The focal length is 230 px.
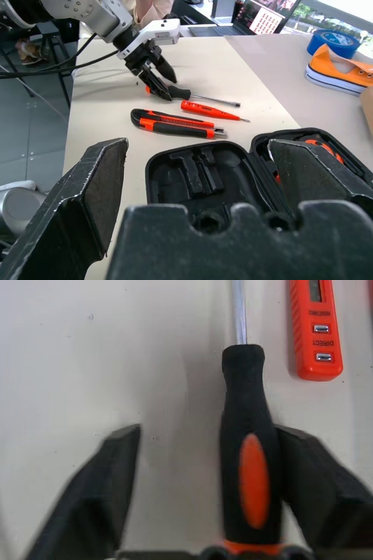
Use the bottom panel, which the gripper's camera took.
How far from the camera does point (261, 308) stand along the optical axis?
0.366 feet

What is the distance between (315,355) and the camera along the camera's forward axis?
9.8 cm

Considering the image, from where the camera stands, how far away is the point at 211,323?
11.3 centimetres

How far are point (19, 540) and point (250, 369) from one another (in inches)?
4.67

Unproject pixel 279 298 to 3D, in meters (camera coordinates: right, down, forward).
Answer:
(0.046, -0.060, 0.112)

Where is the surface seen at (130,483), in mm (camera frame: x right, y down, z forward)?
(-20, 23, 83)

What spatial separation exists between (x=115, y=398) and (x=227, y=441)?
56 millimetres

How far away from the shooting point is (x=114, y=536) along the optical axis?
68mm

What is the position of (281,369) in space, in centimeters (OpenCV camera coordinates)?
(4.4, -2.4, 10.6)

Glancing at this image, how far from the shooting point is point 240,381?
0.090 m

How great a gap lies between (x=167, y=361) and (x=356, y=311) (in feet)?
0.309

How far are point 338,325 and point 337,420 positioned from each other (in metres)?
0.046

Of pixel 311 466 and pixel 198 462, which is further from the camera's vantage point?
pixel 198 462

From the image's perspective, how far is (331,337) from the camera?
0.325 feet

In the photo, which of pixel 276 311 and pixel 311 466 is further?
pixel 276 311

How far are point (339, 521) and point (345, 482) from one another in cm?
1.2

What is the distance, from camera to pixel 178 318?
115 mm

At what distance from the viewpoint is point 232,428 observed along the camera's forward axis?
0.288ft

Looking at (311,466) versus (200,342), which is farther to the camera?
(200,342)

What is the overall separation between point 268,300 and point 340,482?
91mm

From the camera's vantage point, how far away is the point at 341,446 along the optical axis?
10.0 cm
